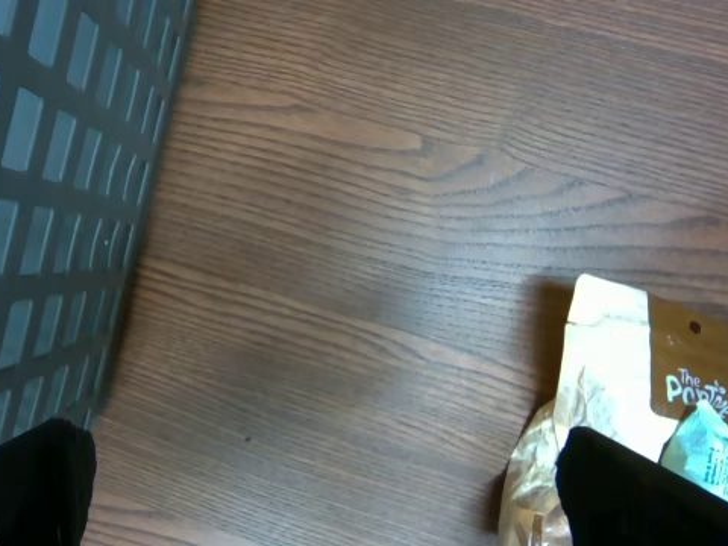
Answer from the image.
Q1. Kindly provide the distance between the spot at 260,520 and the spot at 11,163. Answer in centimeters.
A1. About 26.3cm

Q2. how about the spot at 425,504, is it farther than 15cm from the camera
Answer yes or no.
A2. Yes

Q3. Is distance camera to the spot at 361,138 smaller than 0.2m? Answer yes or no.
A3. No

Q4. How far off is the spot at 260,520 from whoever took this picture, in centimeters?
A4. About 31.6cm

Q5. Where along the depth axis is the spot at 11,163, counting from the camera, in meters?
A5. About 0.152m

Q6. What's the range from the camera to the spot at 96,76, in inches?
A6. About 7.7in

